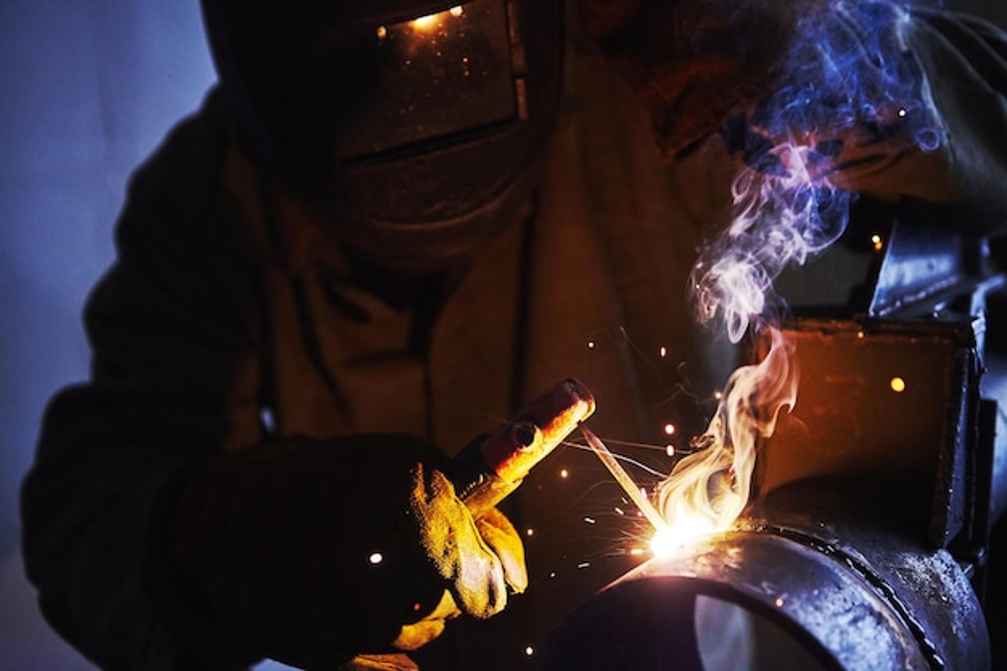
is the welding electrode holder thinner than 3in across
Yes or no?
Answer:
Yes
